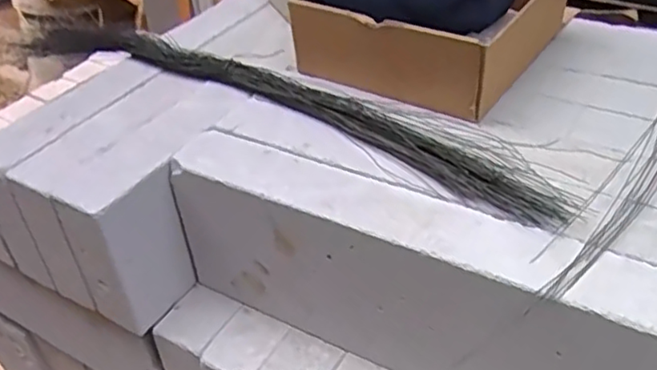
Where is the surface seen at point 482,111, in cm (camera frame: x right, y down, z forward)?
(17.0, -8.1, 71.2)

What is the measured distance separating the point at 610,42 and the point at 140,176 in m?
0.602

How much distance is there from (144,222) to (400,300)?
295 mm

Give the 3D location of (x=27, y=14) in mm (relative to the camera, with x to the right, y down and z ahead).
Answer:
(-943, -533, 2018)

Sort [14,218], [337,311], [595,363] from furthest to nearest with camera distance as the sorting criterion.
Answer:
[14,218]
[337,311]
[595,363]

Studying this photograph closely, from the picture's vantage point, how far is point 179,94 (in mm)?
795

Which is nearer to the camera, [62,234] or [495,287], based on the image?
[495,287]

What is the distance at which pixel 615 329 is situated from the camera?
49.6cm

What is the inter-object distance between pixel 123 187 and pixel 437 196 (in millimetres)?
322

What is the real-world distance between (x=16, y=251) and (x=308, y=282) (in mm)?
395

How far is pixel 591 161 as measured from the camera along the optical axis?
654 mm

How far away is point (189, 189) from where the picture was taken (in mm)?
726

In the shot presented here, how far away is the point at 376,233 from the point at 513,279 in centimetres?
12.7

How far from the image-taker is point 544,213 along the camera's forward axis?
581 mm

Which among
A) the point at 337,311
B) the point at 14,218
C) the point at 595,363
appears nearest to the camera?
the point at 595,363

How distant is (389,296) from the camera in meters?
0.623

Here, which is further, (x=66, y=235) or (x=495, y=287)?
(x=66, y=235)

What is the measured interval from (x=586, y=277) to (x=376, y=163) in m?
0.232

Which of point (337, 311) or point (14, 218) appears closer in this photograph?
point (337, 311)

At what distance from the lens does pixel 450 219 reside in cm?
59.3

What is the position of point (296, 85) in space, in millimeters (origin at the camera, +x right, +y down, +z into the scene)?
(-38, -116, 752)

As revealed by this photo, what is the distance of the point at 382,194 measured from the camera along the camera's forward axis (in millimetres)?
626

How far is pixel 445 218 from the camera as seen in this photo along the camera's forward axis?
595 mm
